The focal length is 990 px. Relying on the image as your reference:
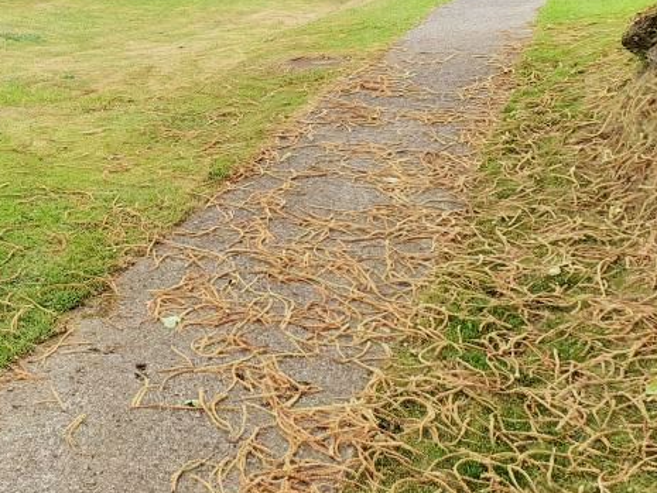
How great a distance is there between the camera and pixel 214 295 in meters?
4.12

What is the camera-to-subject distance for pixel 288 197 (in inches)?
201

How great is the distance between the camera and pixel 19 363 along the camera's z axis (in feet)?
11.7

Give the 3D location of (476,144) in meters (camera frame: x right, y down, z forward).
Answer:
(0.83, -0.59, 5.77)

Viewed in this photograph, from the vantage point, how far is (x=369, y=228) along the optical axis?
4773 mm

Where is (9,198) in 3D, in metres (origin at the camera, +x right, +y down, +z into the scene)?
(-1.63, -0.24, 4.92)

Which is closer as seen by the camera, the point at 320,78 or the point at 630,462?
the point at 630,462

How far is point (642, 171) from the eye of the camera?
16.0 feet

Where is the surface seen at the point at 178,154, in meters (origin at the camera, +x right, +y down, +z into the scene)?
(-0.89, -0.54, 5.81)

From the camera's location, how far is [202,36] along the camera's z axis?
11.8m

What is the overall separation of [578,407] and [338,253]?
1.40 meters

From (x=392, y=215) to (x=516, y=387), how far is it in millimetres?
1532

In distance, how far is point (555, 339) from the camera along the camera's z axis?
152 inches

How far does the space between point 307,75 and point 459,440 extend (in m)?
4.66

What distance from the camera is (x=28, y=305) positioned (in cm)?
388

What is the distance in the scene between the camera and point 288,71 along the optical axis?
305 inches

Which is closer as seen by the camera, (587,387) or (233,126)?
(587,387)

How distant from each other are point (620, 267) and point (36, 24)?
36.4ft

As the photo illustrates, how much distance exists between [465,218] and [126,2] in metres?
12.5

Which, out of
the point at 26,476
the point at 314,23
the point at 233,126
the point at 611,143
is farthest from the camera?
the point at 314,23

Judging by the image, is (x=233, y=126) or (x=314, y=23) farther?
(x=314, y=23)

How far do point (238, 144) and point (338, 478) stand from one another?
3130 mm

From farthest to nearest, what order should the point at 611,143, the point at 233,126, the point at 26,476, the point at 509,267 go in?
the point at 233,126 → the point at 611,143 → the point at 509,267 → the point at 26,476
